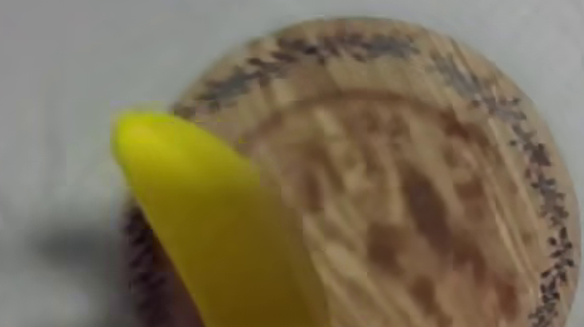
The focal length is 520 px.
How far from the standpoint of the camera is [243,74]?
359 millimetres

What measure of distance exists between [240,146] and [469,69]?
174mm

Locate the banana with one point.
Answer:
(224, 257)

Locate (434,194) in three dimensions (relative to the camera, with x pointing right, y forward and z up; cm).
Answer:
(10.0, 35.2, -2.1)

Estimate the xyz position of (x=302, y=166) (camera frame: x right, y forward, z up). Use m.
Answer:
(0.007, 0.354, -0.002)

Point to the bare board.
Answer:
(441,224)

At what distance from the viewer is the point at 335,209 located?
13.89 inches

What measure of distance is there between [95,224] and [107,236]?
0.042 feet

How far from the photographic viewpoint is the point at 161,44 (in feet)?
1.18

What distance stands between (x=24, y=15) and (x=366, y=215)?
304 millimetres

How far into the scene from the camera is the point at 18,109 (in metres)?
0.36

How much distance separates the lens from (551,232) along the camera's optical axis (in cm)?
35.1

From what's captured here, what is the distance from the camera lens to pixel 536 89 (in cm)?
35.5

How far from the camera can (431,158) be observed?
13.90 inches

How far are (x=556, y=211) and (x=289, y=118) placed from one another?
21.0 cm

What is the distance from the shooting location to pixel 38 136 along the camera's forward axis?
358 millimetres
